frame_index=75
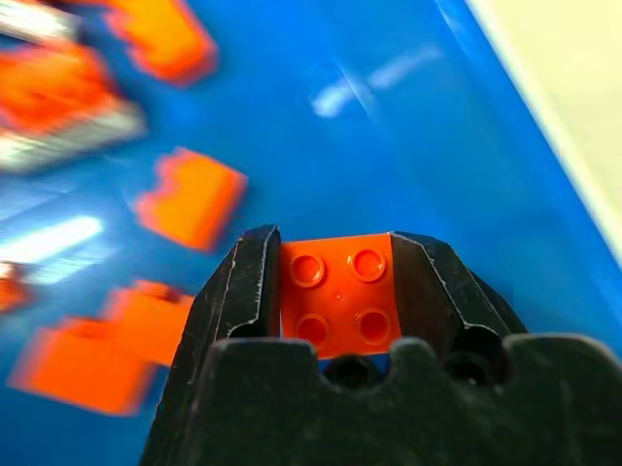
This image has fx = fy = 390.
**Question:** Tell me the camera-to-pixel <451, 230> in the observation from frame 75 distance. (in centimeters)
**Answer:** 14.9 centimeters

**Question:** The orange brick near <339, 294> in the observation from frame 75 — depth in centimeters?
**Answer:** 10.2 centimeters

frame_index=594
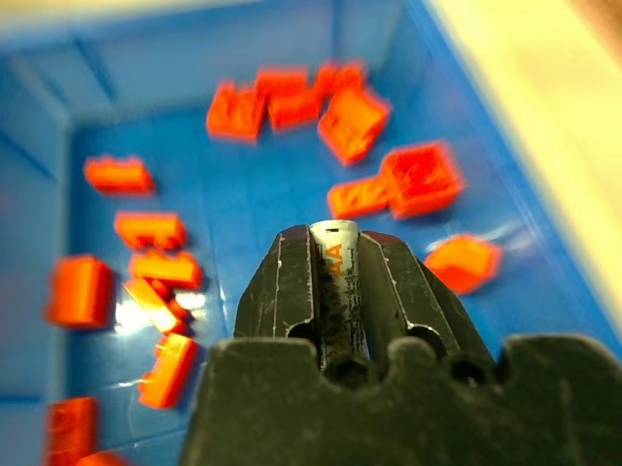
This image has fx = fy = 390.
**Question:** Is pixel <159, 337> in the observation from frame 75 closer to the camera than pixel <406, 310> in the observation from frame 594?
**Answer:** Nope

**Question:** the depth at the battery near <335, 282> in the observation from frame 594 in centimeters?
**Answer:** 9.9 centimeters

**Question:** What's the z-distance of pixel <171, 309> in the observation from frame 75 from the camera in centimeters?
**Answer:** 11.7 centimeters

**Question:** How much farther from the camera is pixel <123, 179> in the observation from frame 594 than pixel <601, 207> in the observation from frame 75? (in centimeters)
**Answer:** 6.5 centimeters

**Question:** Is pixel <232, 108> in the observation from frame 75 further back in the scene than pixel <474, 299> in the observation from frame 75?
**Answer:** Yep

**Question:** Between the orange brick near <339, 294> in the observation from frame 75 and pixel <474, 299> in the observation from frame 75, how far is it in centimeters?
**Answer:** 3.9 centimeters

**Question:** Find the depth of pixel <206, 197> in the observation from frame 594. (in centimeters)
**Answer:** 23.1 centimeters

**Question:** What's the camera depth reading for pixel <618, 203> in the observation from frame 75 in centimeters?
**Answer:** 15.4 centimeters

